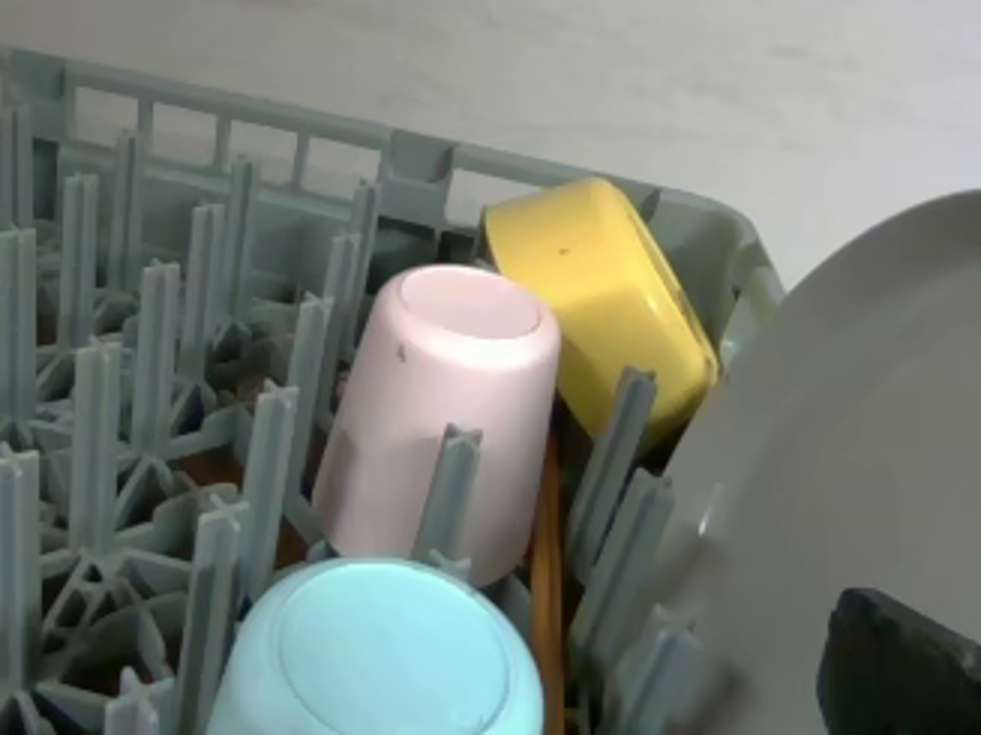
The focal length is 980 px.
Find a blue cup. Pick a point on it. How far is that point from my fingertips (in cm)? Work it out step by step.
Where the fingertips would meet: at (340, 650), depth ~ 9.5 cm
Blue cup: at (379, 694), depth ~ 16.3 cm
Ahead = object depth - fingertip depth = 16.3 - 9.5 = 6.8 cm
Right of the fingertips ~ 0.6 cm
Down from the fingertips ~ 3.2 cm
Total distance = sqrt(ahead**2 + right**2 + down**2) = sqrt(6.8**2 + 0.6**2 + 3.2**2) = 7.5 cm
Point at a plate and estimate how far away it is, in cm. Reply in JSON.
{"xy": [976, 484], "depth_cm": 21.7}
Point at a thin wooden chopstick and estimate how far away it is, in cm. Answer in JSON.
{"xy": [544, 589], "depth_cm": 31.8}
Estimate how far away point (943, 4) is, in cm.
52.6
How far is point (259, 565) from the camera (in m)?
0.30
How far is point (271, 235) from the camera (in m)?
0.49
